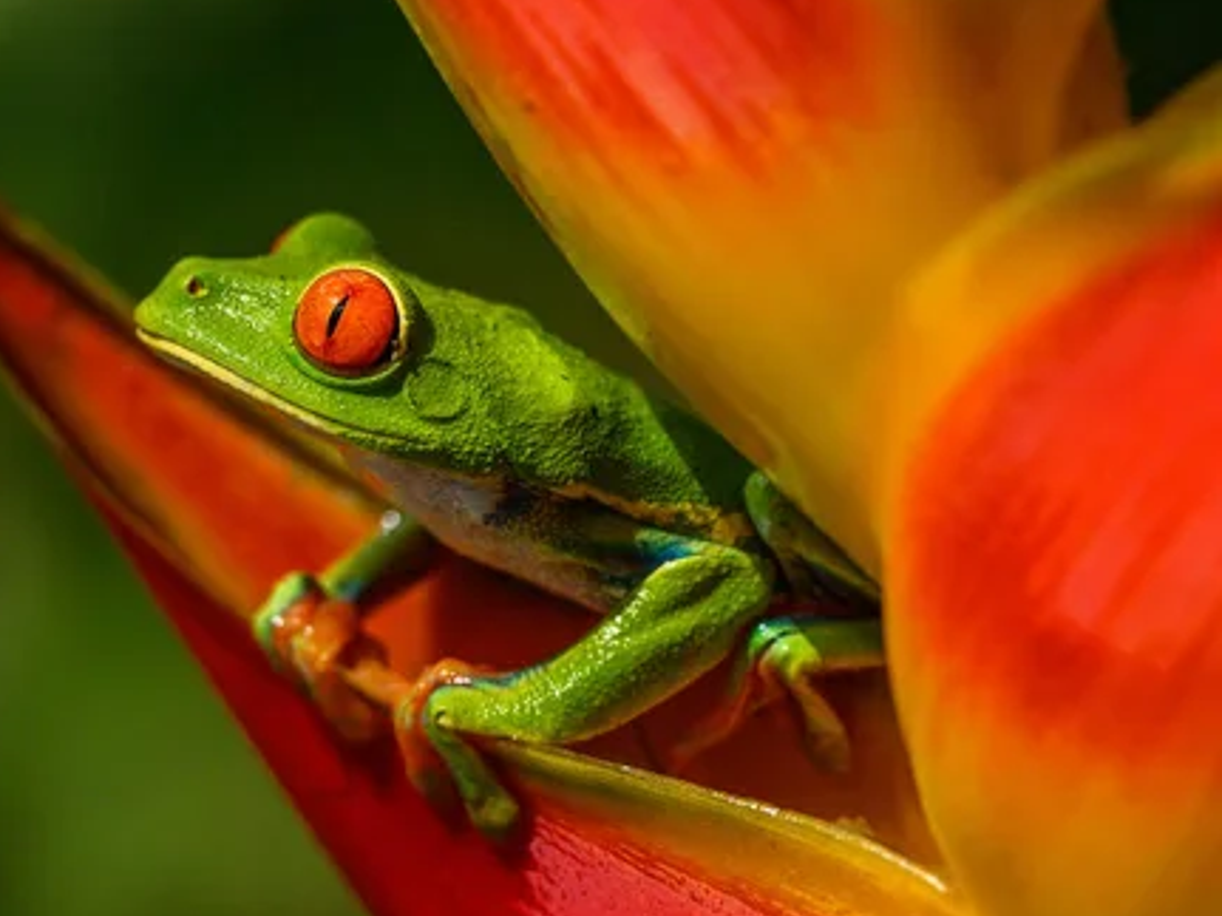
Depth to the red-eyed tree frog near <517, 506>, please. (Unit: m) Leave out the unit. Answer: 0.192
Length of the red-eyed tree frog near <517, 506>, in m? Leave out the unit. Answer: 0.056
